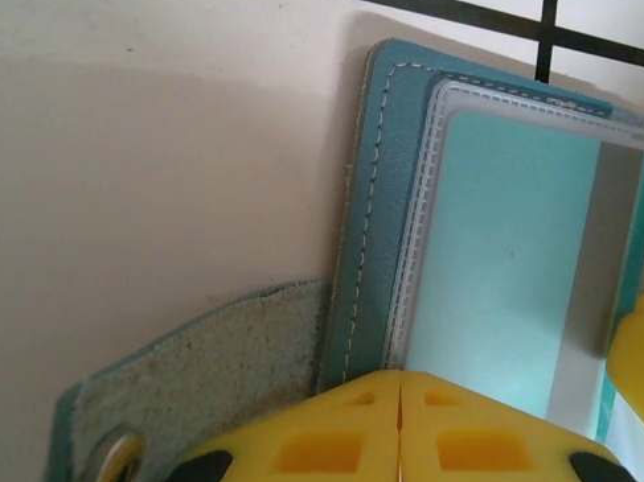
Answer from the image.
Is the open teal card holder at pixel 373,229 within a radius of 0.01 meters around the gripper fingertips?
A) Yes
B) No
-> B) No
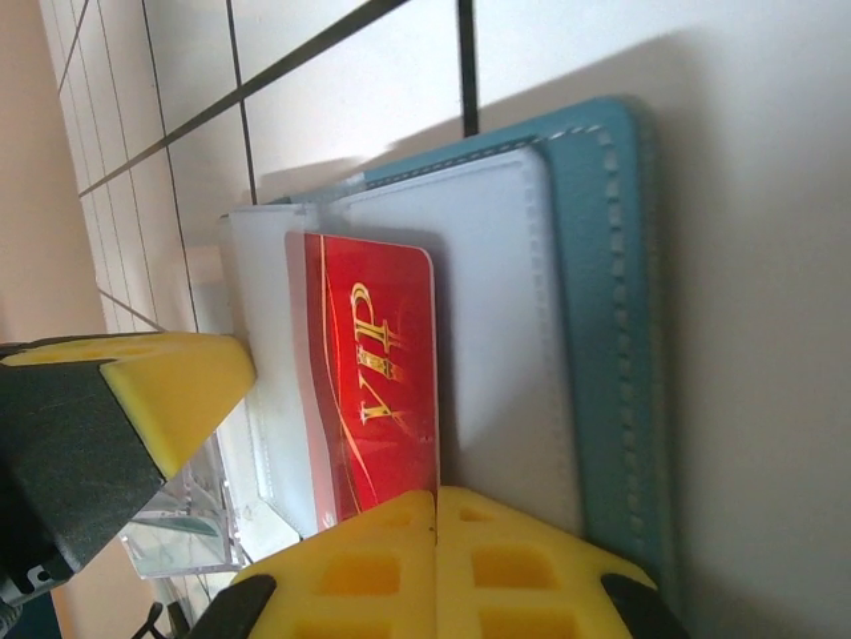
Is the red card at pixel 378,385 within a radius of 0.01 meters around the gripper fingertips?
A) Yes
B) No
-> B) No
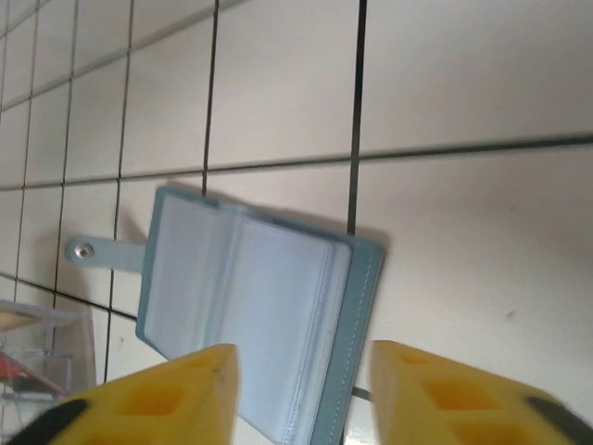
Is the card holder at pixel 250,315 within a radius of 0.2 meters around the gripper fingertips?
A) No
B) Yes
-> B) Yes
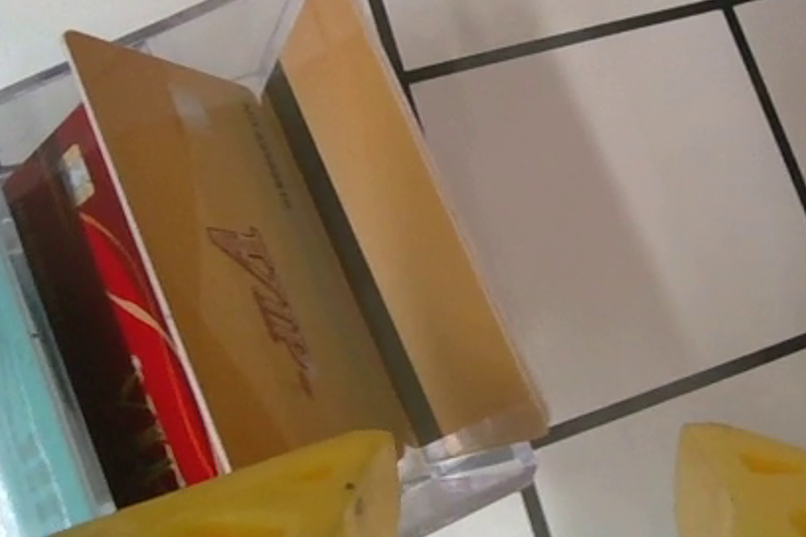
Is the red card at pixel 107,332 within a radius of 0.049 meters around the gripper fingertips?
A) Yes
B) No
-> B) No
